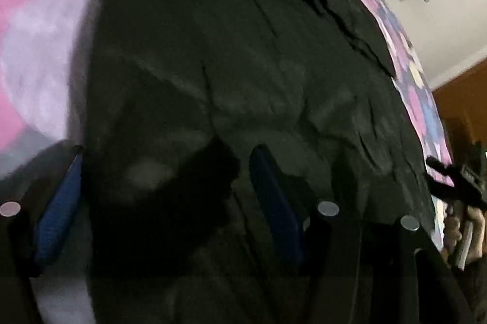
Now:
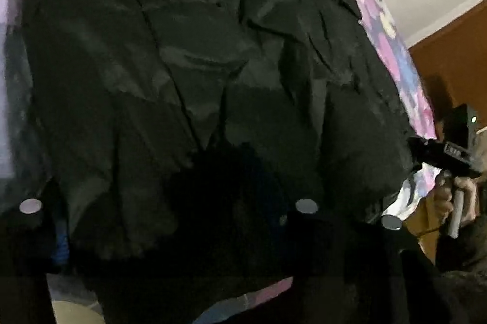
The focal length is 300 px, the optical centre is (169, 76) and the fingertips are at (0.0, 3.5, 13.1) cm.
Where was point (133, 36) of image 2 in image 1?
[206, 166]
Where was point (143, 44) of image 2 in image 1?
[215, 174]
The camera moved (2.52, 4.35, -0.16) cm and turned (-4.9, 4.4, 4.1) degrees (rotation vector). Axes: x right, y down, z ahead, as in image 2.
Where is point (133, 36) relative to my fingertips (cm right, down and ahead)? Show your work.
Match in image 1: (206, 166)
Lens distortion: small
Corrected for the turn = (206, 166) rotated by (4.9, -4.4, -4.1) degrees = (188, 136)
Parallax in y = 136 − 36 = 100 px
Pixels from centre = 136 − 76 = 60 px
Depth = (focal length × move down − pixels from centre × move ahead) / parallax = (300 × 4.35 − 60 × (-0.16)) / 100 = (1305 − (-9.6)) / 100 = 1314.6 / 100 = 13.1 cm
Right of the camera = (x − centre x) × depth / focal length = (133 − 169) × 13.1 / 300 = -1.6 cm
Down from the camera = (y − centre y) × depth / focal length = (36 − 76) × 13.1 / 300 = -1.7 cm
Offset = (right, down, depth) − fingertips = (-1.6, -1.7, 13.1) − (0.0, 3.5, 13.1) = (-1.6, -5.2, 0.0) cm
Between the fingers? no
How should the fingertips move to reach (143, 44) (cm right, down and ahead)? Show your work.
Match in image 1: (215, 174)
Lens distortion: small
Corrected for the turn = (215, 174) rotated by (4.9, -4.4, -4.1) degrees = (197, 143)
Parallax in y = 143 − 44 = 99 px
Pixels from centre = 143 − 76 = 67 px
Depth = (focal length × move down − pixels from centre × move ahead) / parallax = (300 × 4.35 − 67 × (-0.16)) / 99 = (1305 − (-10.72)) / 99 = 1315.72 / 99 = 13.3 cm
Right of the camera = (x − centre x) × depth / focal length = (143 − 169) × 13.3 / 300 = -1.2 cm
Down from the camera = (y − centre y) × depth / focal length = (44 − 76) × 13.3 / 300 = -1.4 cm
Offset = (right, down, depth) − fingertips = (-1.2, -1.4, 13.3) − (0.0, 3.5, 13.1) = (-1.2, -4.9, 0.2) cm
Between the fingers? no
